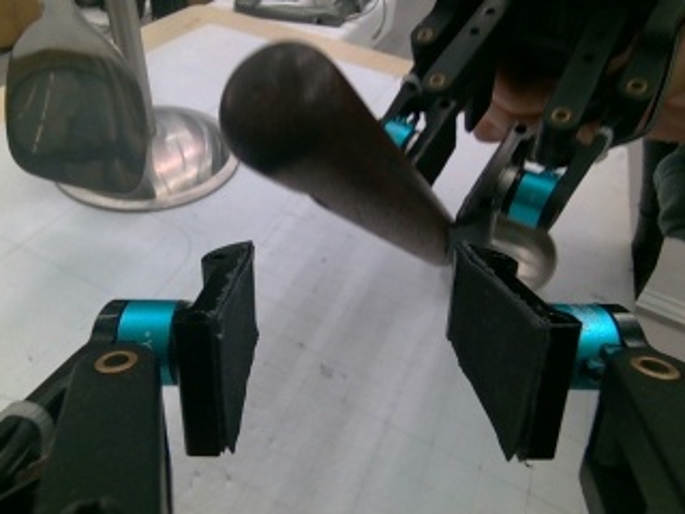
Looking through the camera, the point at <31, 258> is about 27 centimeters away.
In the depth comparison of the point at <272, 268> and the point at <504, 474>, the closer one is the point at <504, 474>.
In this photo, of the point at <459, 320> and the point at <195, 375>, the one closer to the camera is the point at <195, 375>.
